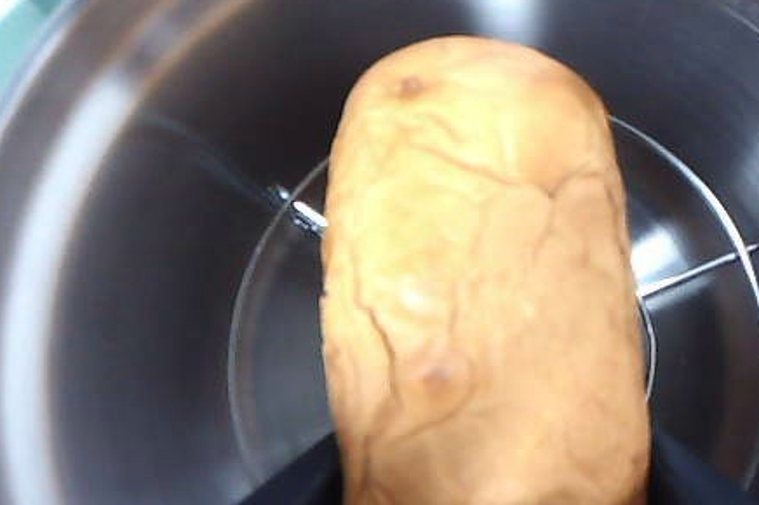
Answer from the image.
Under 4.9 centimeters from my fingertips to the orange-brown oval potato? Reply YES or NO.
YES
